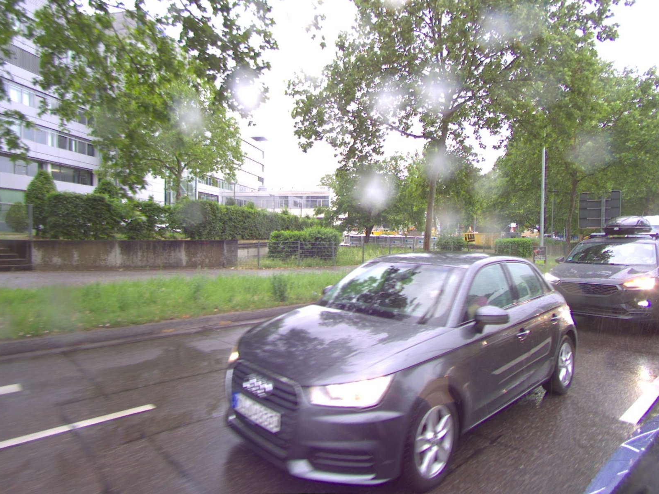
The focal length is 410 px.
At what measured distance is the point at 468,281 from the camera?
3.41 meters

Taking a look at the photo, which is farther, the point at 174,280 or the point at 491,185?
the point at 491,185

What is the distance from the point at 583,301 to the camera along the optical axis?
24.3ft

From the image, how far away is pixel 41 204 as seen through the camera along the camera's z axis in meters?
15.2

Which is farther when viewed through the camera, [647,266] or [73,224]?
[73,224]

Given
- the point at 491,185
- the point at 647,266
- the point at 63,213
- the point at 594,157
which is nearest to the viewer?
the point at 647,266

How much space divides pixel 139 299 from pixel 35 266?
873 centimetres

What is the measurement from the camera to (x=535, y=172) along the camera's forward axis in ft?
88.8

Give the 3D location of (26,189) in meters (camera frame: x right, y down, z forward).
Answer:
(-11.79, -2.14, 15.22)

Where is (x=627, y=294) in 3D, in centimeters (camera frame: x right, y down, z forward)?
(491, 75, 707)

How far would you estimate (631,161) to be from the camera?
24.0 m

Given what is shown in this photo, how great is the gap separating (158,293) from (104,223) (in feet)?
27.5

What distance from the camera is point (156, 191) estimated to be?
185 feet

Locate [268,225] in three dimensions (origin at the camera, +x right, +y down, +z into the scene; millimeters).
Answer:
(-4269, -1423, 28336)

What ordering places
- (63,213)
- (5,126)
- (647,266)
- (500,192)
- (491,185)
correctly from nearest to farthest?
(647,266) → (5,126) → (63,213) → (500,192) → (491,185)

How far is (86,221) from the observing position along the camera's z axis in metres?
15.5

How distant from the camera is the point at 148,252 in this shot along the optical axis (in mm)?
17099

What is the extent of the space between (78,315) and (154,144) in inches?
176

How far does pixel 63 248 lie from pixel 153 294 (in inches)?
339

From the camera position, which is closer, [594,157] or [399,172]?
[594,157]

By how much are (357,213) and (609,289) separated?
3370cm

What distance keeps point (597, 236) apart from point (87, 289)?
11.1 m

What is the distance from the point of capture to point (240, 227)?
934 inches
